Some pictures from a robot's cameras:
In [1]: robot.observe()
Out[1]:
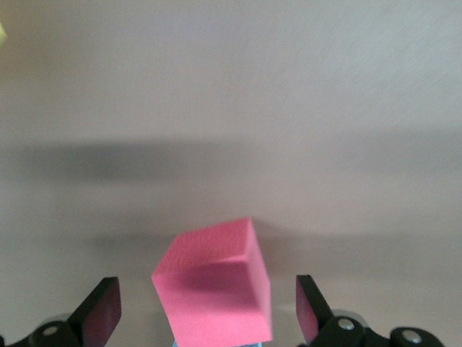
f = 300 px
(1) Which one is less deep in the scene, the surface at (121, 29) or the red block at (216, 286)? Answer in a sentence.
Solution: Of the red block at (216, 286) and the surface at (121, 29), the one nearer the lens is the red block at (216, 286).
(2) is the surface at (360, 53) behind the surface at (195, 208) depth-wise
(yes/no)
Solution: no
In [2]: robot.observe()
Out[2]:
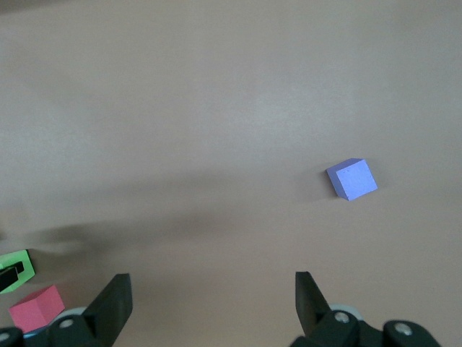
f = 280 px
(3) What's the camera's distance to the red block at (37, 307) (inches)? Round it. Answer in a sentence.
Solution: From the look of it, the red block at (37, 307) is 22 inches from the camera.
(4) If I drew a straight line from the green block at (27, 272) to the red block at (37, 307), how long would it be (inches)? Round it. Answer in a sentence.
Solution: The distance separating the green block at (27, 272) and the red block at (37, 307) is roughly 3 inches.
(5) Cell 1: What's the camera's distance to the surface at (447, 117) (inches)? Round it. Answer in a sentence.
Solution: Looking through the camera, the surface at (447, 117) is about 8 inches away.
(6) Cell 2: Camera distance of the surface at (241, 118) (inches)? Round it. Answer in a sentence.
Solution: The surface at (241, 118) has a depth from the camera of 22 inches.
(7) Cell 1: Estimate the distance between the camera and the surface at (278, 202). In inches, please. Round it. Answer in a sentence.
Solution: The surface at (278, 202) has a depth from the camera of 9 inches.
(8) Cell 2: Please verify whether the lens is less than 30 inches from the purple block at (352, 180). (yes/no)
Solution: yes
